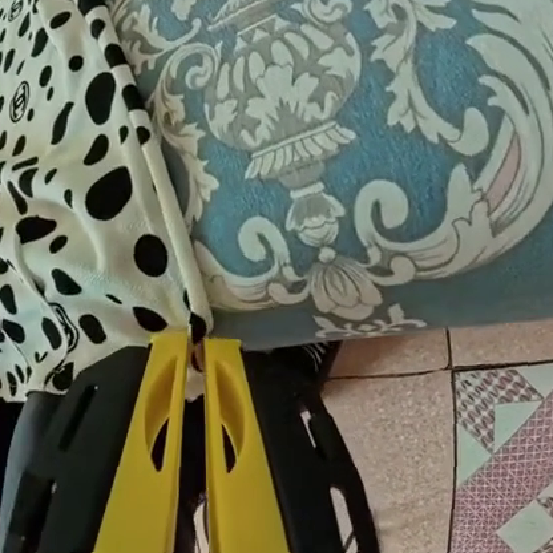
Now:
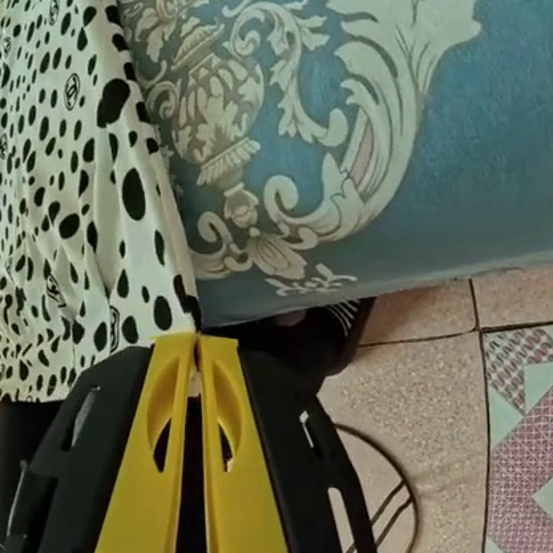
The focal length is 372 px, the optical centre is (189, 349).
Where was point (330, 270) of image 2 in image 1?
[403, 313]
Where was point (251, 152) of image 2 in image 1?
[341, 142]
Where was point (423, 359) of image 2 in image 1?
[391, 396]
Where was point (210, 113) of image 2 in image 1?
[270, 85]
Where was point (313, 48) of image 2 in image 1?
[434, 29]
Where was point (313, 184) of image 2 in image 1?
[433, 199]
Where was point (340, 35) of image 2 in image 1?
[472, 23]
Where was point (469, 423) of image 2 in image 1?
[436, 461]
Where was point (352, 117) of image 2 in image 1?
[495, 123]
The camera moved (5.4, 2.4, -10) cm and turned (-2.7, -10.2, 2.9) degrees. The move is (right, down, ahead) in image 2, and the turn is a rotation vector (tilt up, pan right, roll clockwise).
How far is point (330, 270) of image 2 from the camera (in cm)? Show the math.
Same point in image 1: (403, 313)
Lens distortion: too large to triangulate
Estimated depth ≈ 27.8 cm
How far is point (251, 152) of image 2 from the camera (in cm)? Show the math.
Same point in image 1: (341, 142)
Lens distortion: too large to triangulate
Estimated depth ≈ 24.4 cm
